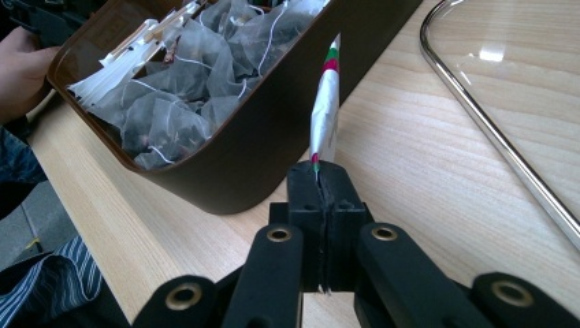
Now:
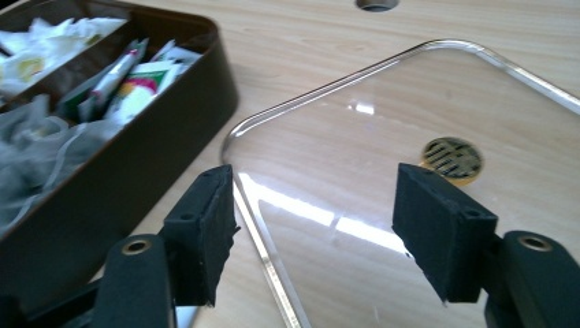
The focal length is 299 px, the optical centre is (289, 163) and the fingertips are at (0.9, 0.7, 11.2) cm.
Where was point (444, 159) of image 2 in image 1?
out of view
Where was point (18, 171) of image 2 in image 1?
[232, 54]
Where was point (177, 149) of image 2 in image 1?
[373, 33]
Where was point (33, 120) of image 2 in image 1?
[234, 9]
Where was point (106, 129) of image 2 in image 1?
[310, 3]
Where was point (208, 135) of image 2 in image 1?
[399, 24]
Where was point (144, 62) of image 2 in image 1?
out of view
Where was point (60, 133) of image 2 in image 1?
[261, 16]
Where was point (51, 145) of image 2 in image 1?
[255, 28]
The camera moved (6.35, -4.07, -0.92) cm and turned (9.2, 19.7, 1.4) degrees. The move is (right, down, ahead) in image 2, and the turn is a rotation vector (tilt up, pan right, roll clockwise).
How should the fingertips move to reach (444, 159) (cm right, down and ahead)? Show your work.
Same point in image 1: out of view, so can't triangulate
Depth by eye: about 17.6 cm
Right of the camera = (x - centre x) * depth / focal length = (444 - 289) * 17.6 / 299 = 9.1 cm
Down from the camera = (y - centre y) * depth / focal length = (159 - 163) * 17.6 / 299 = -0.2 cm
From the fingertips = (right, down, depth) - fingertips = (9.1, -0.2, 17.6) - (0.9, 0.7, 11.2) = (8.2, -0.9, 6.4) cm
Between the fingers? no
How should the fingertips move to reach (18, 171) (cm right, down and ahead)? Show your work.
Same point in image 1: (232, 54)
Lens distortion: small
With the camera's turn undone = (232, 54) rotated by (-9.2, -19.7, -1.4) degrees = (116, 98)
Disparity in x = 116 - 18 = 98 px
Pixels from centre = 116 - 289 = -173 px
Depth = (focal length * move right - pixels from centre * move ahead) / disparity = (299 * 6.35 - (-173) * (-0.92)) / 98 = (1898.65 - 159.16) / 98 = 1739.49 / 98 = 17.7 cm
Right of the camera: about -16.2 cm
Down from the camera: about 0.5 cm
From the fingertips = (right, down, depth) - fingertips = (-16.2, 0.5, 17.7) - (0.9, 0.7, 11.2) = (-17.1, -0.2, 6.5) cm
Between the fingers? no
